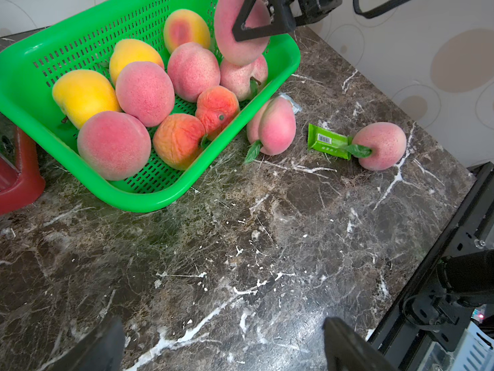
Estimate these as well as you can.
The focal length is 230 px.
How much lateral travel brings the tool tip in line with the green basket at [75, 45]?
My estimate is 0.199 m left.
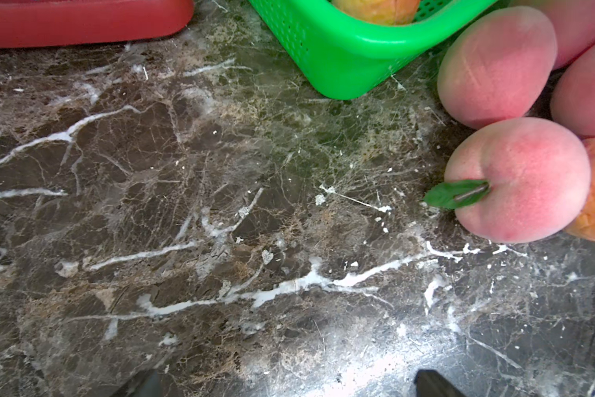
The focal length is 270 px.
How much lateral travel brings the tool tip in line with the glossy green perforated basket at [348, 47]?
My estimate is 0.033 m right.
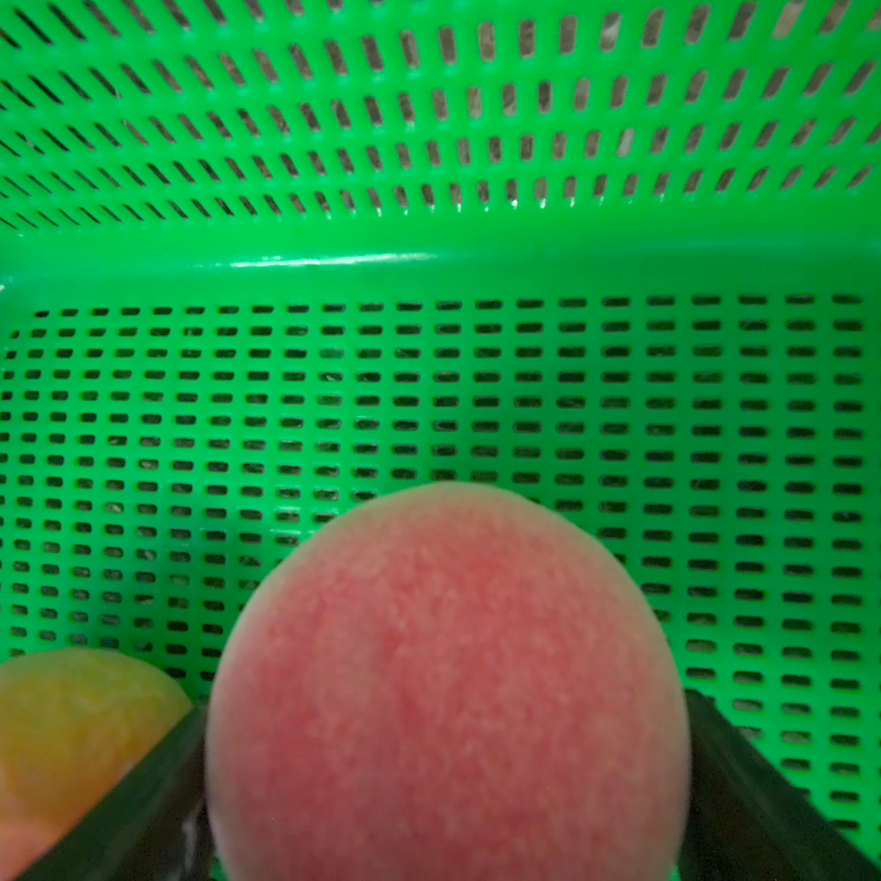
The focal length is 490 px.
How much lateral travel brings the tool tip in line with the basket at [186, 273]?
My estimate is 0.086 m left.
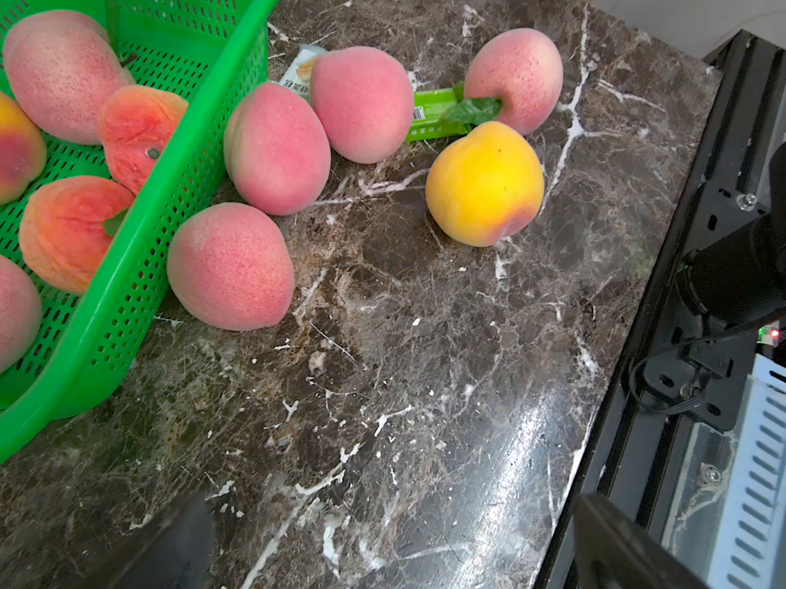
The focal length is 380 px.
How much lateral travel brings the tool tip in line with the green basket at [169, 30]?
My estimate is 0.200 m left.
